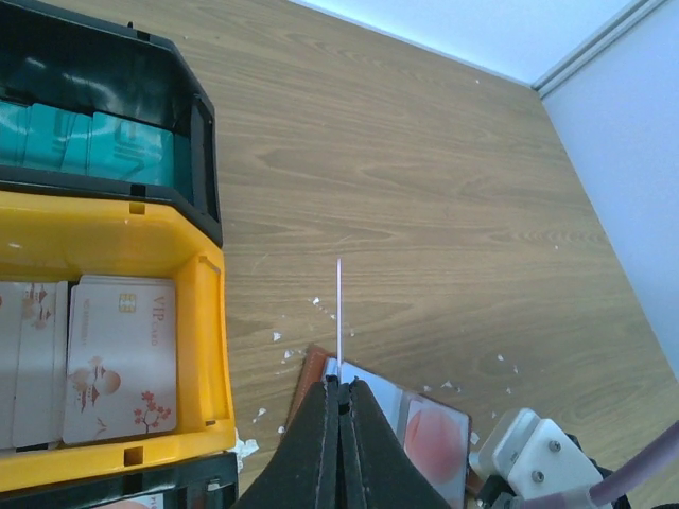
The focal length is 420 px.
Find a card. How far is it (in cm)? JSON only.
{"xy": [121, 386], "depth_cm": 22.6}
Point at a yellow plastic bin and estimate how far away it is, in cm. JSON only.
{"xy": [55, 238], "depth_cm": 20.5}
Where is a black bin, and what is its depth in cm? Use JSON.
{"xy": [74, 68], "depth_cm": 25.5}
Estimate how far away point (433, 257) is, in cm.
41.8
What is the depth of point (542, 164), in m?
0.628
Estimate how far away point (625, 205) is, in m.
0.660
